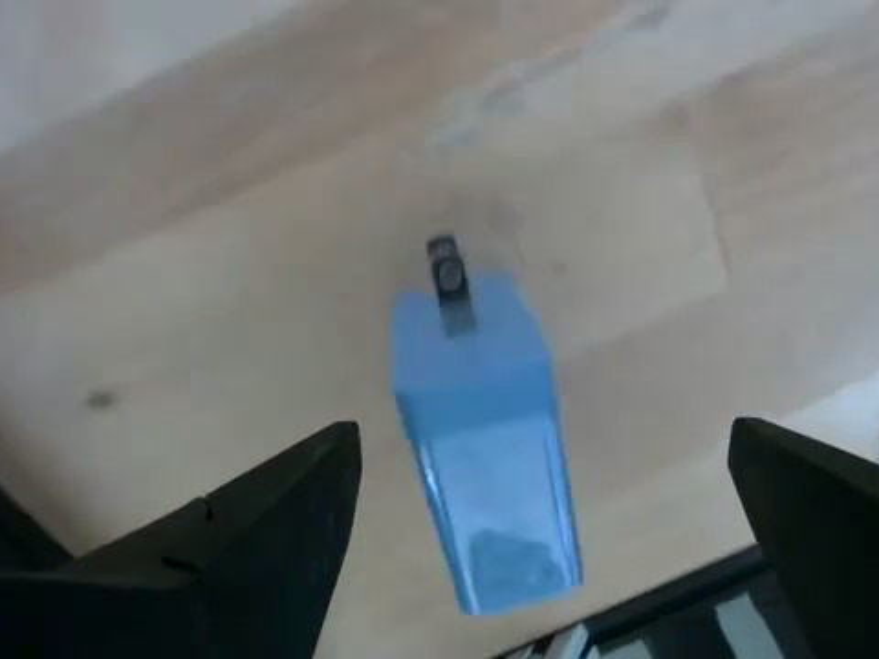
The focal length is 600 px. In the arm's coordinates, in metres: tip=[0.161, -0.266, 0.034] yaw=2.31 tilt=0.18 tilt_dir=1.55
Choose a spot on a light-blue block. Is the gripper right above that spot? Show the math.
Light-blue block: at (484, 460)
Going straight down, the gripper lands at: (540, 431)
Gap right in the picture ~ -0.010 m
Gap up in the picture ~ -0.005 m
Picture right, in the arm's axes = (cos(yaw), sin(yaw)) = (cos(2.31), sin(2.31)) = (-0.674, 0.739)
Picture up, in the arm's axes = (-sin(yaw), cos(yaw)) = (-0.739, -0.674)
Move = gap right * picture right + gap up * picture up = -0.010 * (-0.674, 0.739) + (-0.005) * (-0.739, -0.674) = (0.010, -0.004) m
Target = tip + move = (0.161, -0.266) + (0.010, -0.004) = (0.171, -0.270) m
Distance to move = sqrt(0.010**2 + (-0.004)**2) = 0.011 m
Lined up (within 0.02 m)? 0.011 < 0.02, so yes
